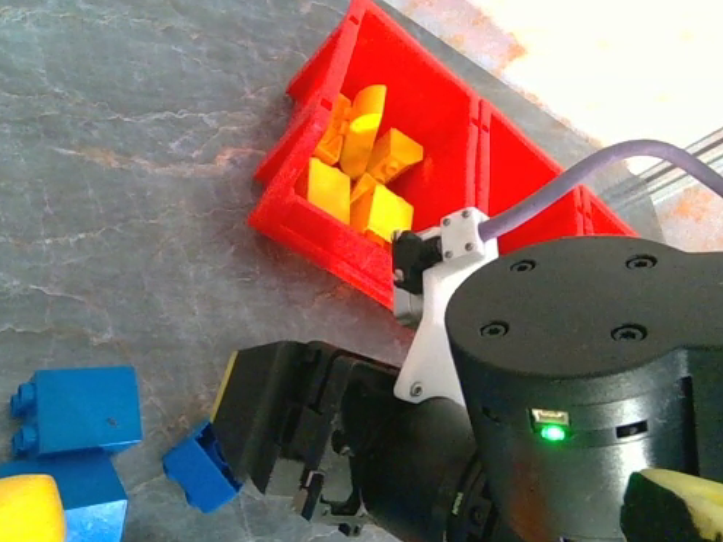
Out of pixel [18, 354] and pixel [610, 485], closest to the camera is pixel [610, 485].
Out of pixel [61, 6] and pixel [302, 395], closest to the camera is pixel [302, 395].
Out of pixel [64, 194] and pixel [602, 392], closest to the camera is pixel [602, 392].
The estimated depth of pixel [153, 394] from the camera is 26.6 centimetres.
